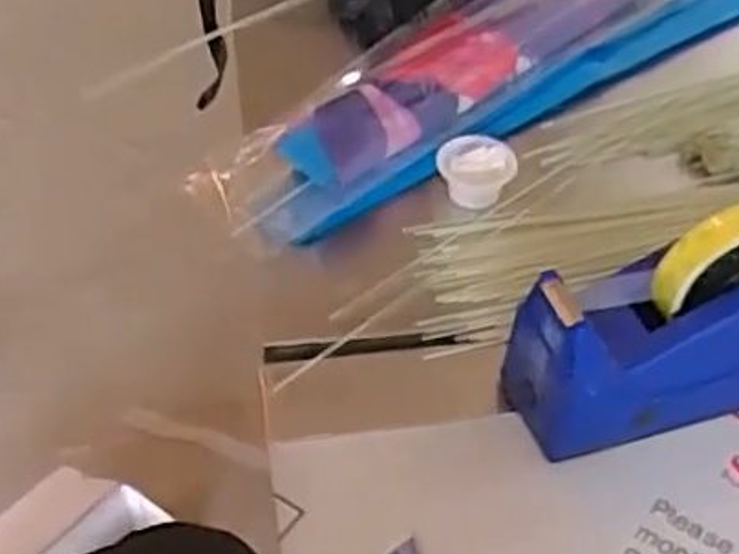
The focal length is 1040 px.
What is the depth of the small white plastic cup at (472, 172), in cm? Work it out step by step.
Edge pixels: (435, 165), (518, 165)
Real size ≈ 5.8 cm
Size in the image = 518 - 435 = 83 px
Depth = focal length × real size / size in the image = 1040 × 5.8 / 83 = 72.7 cm
